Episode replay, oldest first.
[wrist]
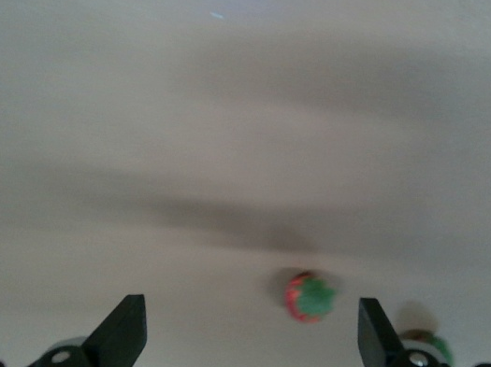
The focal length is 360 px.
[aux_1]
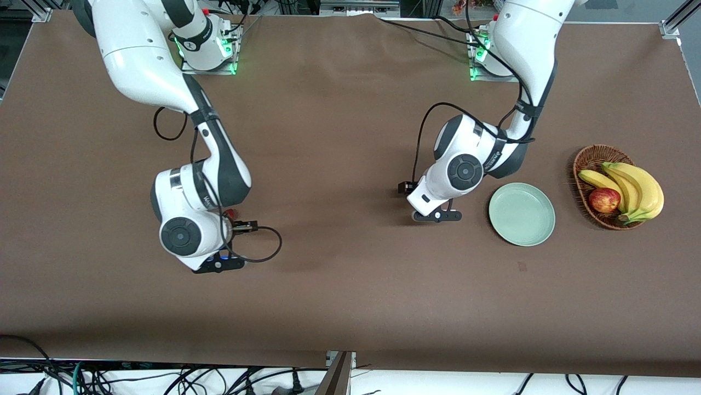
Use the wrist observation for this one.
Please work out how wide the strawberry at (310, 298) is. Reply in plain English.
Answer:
3.1 cm, roughly.
